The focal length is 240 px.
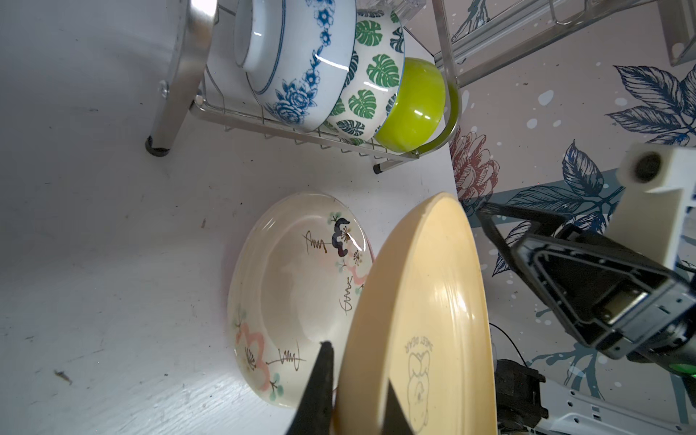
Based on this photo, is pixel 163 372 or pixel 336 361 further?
pixel 336 361

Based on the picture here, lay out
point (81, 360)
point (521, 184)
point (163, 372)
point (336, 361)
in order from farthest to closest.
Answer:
point (521, 184)
point (336, 361)
point (163, 372)
point (81, 360)

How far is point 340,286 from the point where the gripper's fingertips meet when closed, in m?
0.220

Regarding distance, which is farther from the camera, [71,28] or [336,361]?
[336,361]

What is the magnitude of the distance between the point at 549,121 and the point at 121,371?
0.865 meters

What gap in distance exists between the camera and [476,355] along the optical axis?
7.13 inches

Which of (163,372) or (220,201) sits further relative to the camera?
(220,201)

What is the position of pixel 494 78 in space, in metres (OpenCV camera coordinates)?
(0.423, -0.356, 0.698)

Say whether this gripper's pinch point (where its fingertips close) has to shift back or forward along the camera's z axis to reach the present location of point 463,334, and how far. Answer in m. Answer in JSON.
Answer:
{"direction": "forward", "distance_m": 0.084}

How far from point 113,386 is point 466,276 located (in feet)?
0.845

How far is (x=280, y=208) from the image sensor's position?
24.4 centimetres

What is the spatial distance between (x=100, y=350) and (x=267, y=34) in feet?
0.737

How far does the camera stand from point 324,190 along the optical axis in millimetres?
335

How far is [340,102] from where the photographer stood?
0.700 ft

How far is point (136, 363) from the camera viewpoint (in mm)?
173

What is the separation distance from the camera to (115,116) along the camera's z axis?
0.185m

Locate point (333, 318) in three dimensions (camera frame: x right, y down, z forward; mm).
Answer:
(-16, 119, 295)

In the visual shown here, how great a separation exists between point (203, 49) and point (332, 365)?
0.461ft

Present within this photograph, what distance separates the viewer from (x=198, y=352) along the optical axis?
0.659 feet

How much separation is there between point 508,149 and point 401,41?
0.629m

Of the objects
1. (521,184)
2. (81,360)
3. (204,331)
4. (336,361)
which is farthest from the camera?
(521,184)

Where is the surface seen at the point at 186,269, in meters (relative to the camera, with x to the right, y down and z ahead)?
(-0.134, 0.044, 0.204)

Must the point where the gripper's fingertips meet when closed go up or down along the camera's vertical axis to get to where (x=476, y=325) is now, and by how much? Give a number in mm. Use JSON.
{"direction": "down", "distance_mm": 29}

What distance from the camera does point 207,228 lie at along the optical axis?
22.1cm

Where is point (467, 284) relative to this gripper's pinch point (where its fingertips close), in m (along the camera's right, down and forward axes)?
(0.093, 0.001, 0.093)

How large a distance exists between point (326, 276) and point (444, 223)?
0.178 meters

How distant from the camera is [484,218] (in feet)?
0.777
